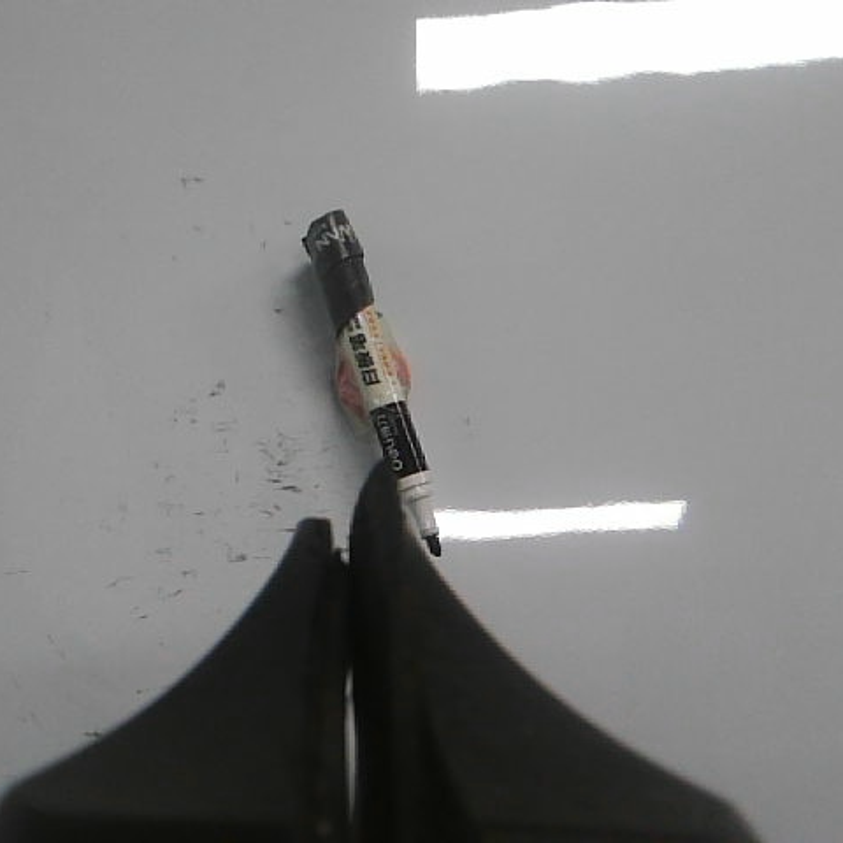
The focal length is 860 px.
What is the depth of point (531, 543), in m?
0.334
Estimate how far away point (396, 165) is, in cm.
37.0
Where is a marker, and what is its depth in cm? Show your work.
Position in the image: (373, 369)
Endpoints: (340, 394), (408, 378)
Span in pixels = √((408 - 340)² + (394 - 378)²) = 70 px
Actual span ≈ 2.8 cm
Depth = focal length × actual span / span in pixels = 860 × 2.8 / 70 = 34.4 cm
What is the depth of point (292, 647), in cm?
8.6
